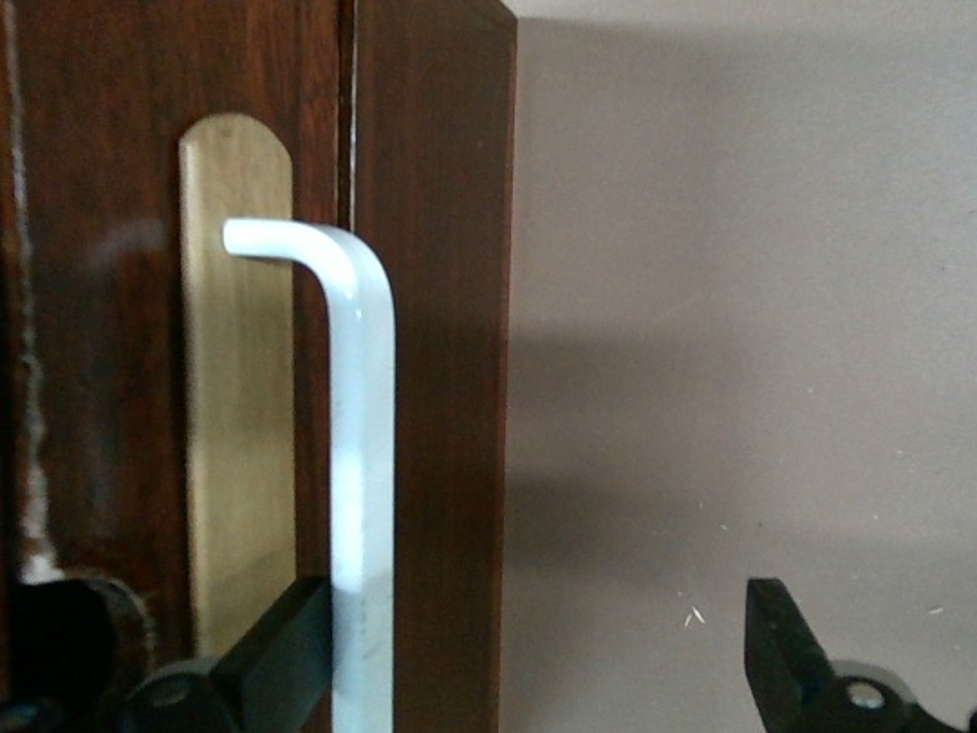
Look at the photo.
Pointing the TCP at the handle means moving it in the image up.
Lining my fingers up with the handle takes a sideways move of 3.5 cm to the left.
